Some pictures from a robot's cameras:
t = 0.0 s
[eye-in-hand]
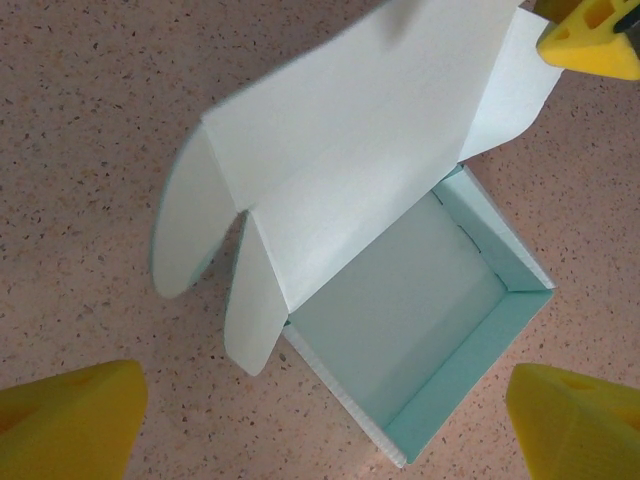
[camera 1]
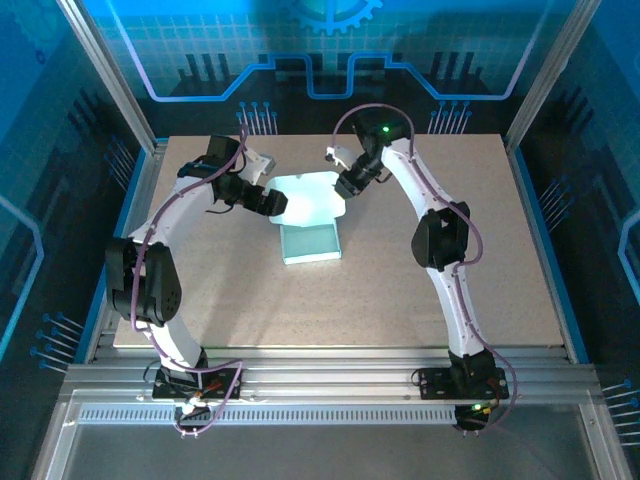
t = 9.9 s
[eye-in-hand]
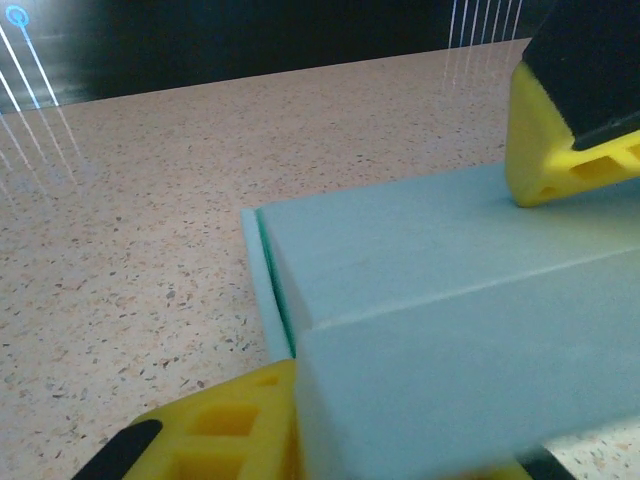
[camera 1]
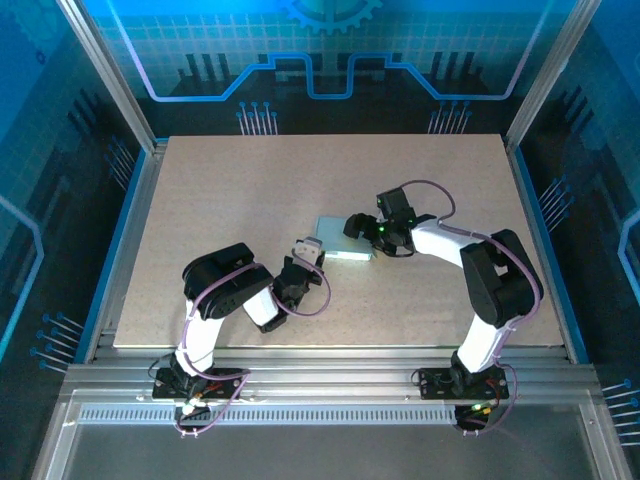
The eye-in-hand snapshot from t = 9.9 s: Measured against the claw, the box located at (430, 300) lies right.
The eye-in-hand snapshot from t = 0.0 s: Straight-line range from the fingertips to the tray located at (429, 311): 19.1 cm.
